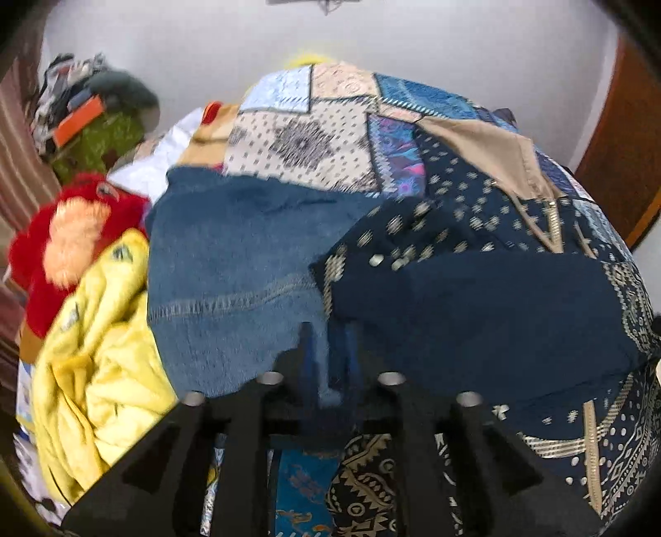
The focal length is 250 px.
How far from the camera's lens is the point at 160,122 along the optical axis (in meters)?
1.060

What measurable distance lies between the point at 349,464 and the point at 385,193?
28.0 centimetres

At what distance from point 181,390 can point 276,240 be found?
0.165 meters

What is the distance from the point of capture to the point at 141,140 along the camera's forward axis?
3.452 feet

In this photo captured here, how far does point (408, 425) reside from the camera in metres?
0.054

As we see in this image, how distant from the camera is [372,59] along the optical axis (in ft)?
3.059

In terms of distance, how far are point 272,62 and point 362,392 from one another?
1.367 meters

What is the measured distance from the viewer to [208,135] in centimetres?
36.1

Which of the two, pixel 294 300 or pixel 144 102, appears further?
pixel 144 102

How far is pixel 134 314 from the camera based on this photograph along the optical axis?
0.220 m

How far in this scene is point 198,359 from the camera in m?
0.171

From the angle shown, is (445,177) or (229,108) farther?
(229,108)

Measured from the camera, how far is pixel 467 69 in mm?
910

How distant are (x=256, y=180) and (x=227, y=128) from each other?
17.8 cm

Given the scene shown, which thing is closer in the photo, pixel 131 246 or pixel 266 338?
pixel 266 338

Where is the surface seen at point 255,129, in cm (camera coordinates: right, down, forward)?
(-12.0, -21.6, 35.0)

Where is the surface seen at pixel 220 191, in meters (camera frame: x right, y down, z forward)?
(-0.123, -0.082, 0.255)
